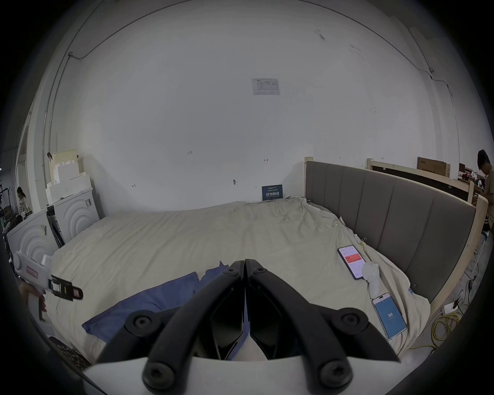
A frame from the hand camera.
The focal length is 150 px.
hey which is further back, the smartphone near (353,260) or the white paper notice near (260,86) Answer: the white paper notice
